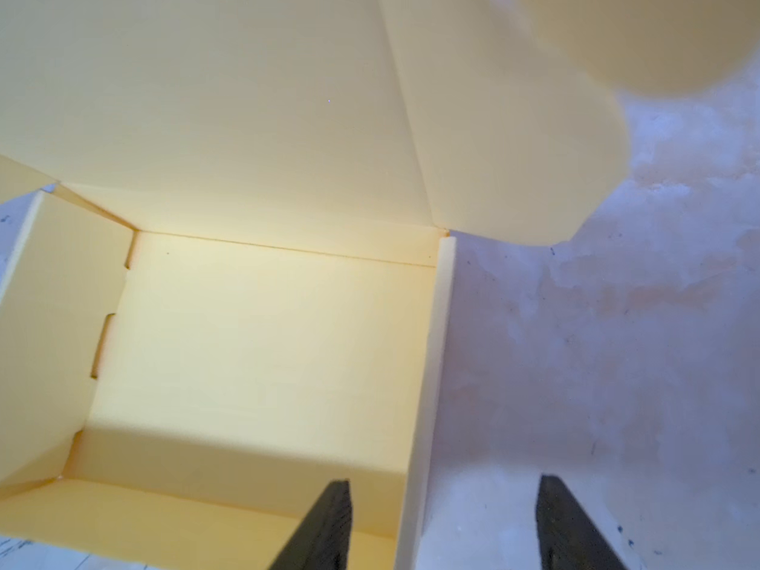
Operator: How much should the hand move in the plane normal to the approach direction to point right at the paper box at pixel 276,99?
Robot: Left: 0.027m; up: 0.083m
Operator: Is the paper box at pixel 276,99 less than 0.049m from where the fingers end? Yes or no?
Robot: No
